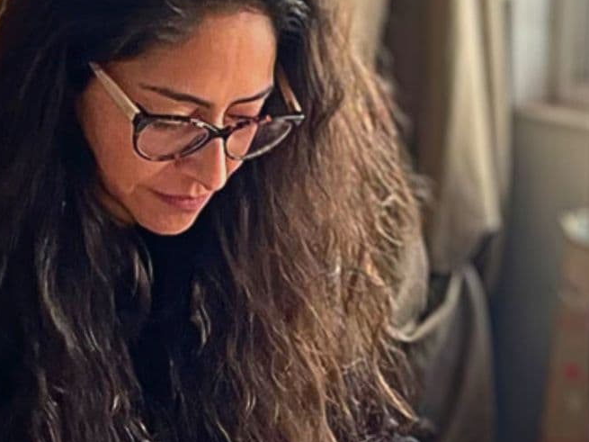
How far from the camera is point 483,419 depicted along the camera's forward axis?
277 cm

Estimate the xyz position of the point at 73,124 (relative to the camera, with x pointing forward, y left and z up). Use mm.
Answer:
(1747, 192, 84)

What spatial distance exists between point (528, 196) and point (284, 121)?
129 cm

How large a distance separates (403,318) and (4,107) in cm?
55

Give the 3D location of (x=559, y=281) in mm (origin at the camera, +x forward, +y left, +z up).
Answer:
(2775, -379, -86)

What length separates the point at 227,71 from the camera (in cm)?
170

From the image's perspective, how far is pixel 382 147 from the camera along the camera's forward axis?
196cm

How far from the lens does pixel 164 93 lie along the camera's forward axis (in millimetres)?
1685

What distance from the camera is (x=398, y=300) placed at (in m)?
2.04

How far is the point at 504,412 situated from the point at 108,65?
1487 mm

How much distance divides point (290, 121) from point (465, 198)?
1.06m

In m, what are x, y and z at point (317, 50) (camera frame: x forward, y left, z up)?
(1.80, -0.02, 0.16)

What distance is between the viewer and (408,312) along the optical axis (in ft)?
6.98

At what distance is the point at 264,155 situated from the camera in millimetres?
1825

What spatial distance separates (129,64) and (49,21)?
78 mm

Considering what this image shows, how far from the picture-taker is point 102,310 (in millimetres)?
1752

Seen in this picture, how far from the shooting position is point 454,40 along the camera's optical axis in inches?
110

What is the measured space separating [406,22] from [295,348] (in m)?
1.13
